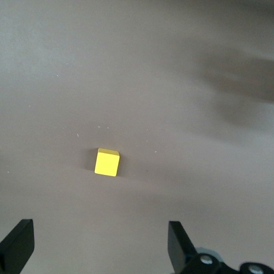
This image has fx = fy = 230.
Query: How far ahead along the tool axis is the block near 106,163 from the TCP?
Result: around 35.4 cm
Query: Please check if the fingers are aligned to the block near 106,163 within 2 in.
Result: yes
